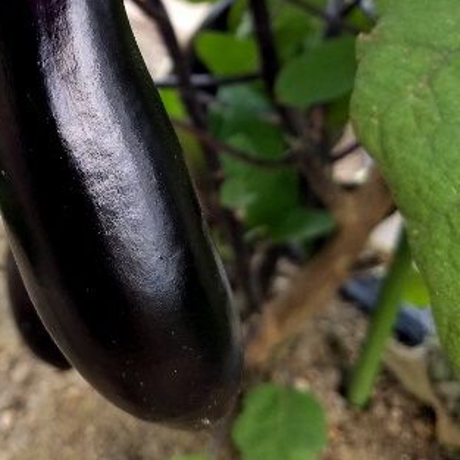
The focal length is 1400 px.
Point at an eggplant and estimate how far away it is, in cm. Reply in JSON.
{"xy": [30, 319], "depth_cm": 54.8}
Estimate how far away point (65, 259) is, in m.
0.388
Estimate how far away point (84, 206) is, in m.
0.383
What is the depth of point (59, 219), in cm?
38.4
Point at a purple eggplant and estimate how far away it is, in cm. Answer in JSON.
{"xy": [97, 190], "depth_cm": 38.3}
